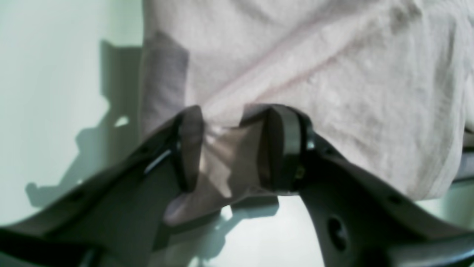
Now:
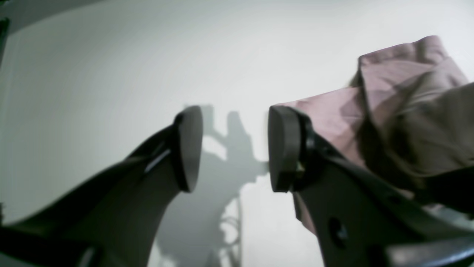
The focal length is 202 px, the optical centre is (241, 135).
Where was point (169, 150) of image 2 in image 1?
on the gripper
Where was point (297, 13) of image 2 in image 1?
out of view
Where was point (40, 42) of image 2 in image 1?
out of view
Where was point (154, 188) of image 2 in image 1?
on the gripper
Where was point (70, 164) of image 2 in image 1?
out of view
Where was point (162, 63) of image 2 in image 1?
out of view
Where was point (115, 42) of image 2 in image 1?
out of view
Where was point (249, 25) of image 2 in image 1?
out of view
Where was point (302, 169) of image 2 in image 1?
on the gripper
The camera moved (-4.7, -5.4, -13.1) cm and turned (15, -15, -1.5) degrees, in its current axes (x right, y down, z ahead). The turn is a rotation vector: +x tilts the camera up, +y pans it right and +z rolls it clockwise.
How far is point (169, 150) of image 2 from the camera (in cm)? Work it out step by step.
In image 1: it moves with the camera, so can't triangulate
Depth by eye ~ 8.3 cm
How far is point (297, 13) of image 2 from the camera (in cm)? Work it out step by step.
In image 1: out of view, so can't triangulate
Depth by eye ~ 29.3 cm
